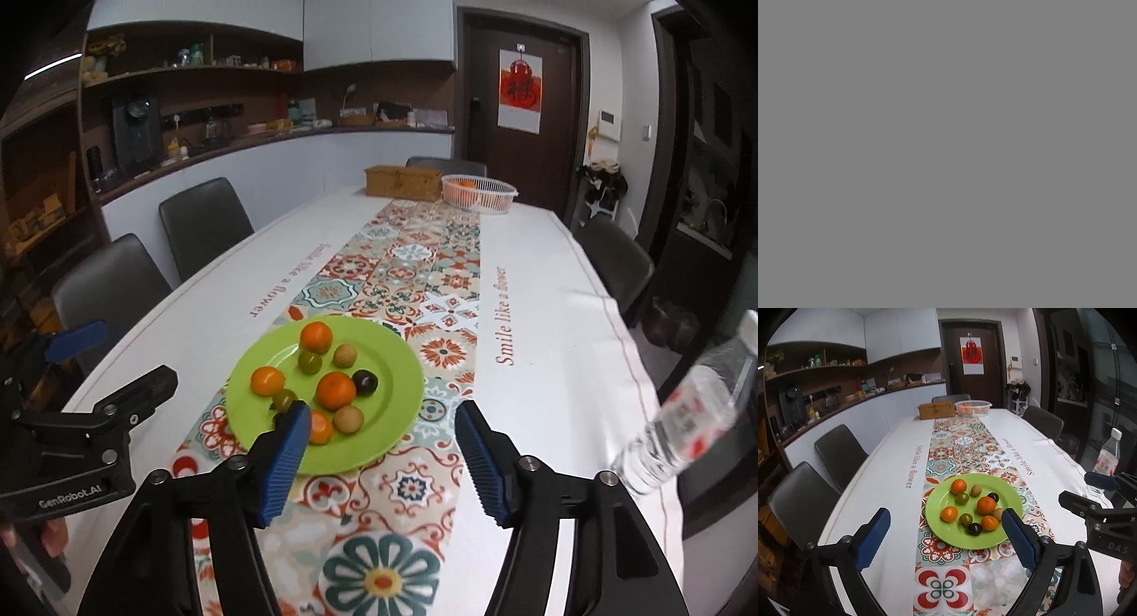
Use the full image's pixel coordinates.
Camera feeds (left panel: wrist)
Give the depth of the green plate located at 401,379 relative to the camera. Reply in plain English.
The green plate located at 401,379 lies at roughly 31.6 cm from the camera.
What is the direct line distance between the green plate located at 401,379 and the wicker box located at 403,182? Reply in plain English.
The distance separating the green plate located at 401,379 and the wicker box located at 403,182 is roughly 81.1 cm.
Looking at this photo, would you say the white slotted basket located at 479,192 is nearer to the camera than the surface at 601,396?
no
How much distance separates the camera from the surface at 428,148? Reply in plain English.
The camera sees the surface at 428,148 at a depth of 162.2 cm.
